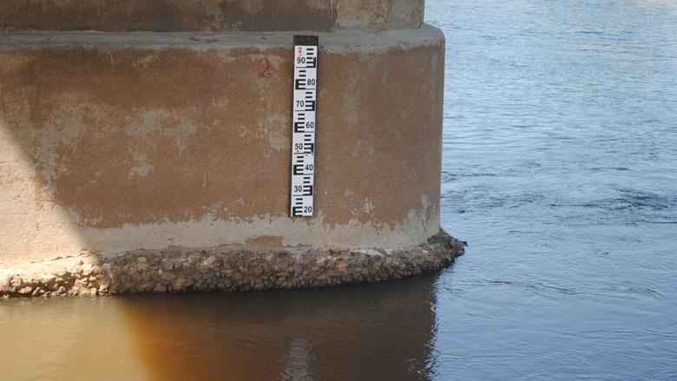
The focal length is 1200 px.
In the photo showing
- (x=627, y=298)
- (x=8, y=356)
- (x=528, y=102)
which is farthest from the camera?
(x=528, y=102)

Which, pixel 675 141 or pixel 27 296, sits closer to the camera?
pixel 27 296

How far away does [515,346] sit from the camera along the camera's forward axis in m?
6.59

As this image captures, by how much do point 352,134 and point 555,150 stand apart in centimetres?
442

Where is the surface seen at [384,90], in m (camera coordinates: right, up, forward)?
(0.27, 0.59, 7.06)

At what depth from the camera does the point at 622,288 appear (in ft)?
24.6

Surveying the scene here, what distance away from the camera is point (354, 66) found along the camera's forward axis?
6949 mm

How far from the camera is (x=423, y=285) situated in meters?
7.37

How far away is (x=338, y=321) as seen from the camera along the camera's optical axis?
22.3 feet

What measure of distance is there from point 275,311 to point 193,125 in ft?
3.81

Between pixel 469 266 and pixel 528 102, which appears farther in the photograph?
pixel 528 102

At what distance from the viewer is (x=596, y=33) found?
19.4m

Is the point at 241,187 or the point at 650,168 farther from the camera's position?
the point at 650,168

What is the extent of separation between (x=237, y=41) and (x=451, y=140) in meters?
4.88

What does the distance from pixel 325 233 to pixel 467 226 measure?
5.77 ft

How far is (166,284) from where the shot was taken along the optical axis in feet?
22.9

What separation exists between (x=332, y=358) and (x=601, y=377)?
141 cm

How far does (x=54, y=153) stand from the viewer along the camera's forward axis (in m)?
6.68

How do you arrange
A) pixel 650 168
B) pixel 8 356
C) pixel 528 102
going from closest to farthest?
pixel 8 356 < pixel 650 168 < pixel 528 102

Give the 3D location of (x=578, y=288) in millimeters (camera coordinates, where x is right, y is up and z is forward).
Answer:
(1493, -610, 7461)

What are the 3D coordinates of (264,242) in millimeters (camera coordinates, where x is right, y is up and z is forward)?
(-437, -307, 7059)

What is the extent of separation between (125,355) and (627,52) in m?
12.5

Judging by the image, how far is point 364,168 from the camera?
23.3 ft
